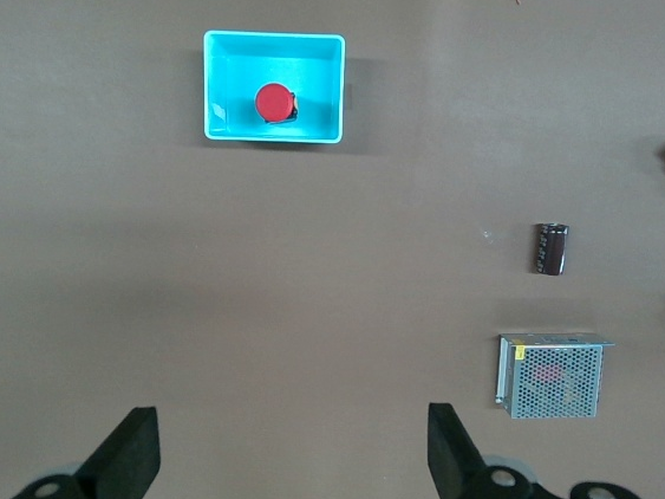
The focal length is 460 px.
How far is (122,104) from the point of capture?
53.3cm

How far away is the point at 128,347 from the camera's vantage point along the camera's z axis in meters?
0.590

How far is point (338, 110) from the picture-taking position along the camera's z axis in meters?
0.485

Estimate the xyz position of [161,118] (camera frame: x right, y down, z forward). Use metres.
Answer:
(-0.204, -0.155, 0.538)

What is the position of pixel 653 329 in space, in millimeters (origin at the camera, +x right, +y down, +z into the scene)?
(422, 105, 604)

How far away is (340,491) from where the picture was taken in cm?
63.9

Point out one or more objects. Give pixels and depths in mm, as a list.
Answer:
- bin (216, 84): 492 mm
- button (274, 102): 463 mm

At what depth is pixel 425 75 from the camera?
0.536 meters

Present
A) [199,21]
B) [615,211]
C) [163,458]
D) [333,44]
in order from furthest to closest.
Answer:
1. [163,458]
2. [615,211]
3. [199,21]
4. [333,44]

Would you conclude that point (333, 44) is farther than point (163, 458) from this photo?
No

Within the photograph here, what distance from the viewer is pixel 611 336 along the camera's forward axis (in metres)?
0.605

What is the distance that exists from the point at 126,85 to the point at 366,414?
512 millimetres

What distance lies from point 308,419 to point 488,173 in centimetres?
39.4

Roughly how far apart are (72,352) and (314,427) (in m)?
0.333

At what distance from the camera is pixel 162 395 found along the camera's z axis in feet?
1.982

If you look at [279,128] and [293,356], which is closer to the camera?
[279,128]

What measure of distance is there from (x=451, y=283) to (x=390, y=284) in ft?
0.257

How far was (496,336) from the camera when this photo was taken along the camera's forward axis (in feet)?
1.970
